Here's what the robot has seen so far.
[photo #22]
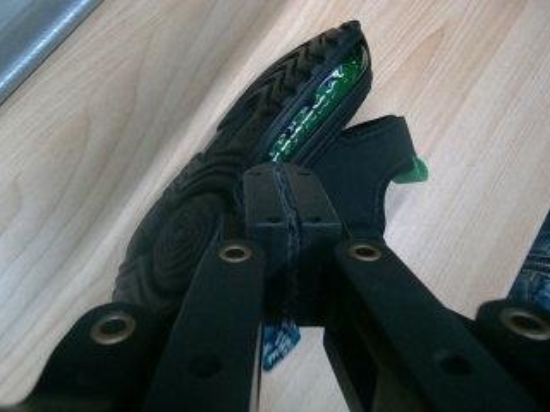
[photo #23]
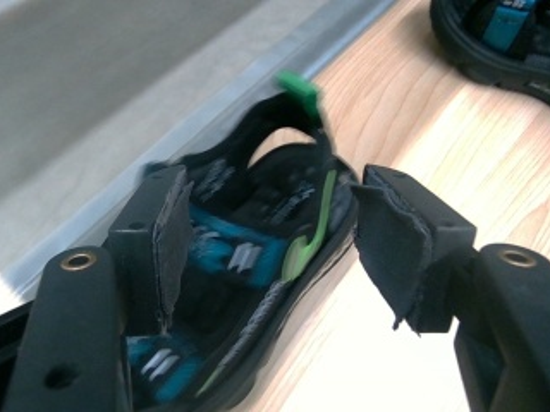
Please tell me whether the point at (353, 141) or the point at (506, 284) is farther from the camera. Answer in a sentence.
The point at (353, 141) lies farther out.
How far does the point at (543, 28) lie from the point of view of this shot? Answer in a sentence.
It's about 271 millimeters away.
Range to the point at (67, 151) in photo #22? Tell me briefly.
Roughly 190 millimeters.
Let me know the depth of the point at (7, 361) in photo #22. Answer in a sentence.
Its depth is about 166 millimeters.
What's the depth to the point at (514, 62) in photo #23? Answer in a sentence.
It's 274 millimeters away.
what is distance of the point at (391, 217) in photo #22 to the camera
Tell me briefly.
Looks like 221 millimeters.
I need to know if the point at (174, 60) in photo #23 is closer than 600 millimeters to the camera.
yes
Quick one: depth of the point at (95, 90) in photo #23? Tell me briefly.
Looks like 254 millimeters.
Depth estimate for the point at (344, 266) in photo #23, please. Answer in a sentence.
I'd say 224 millimeters.
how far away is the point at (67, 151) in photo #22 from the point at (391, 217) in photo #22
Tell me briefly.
Around 183 millimeters, point to point.
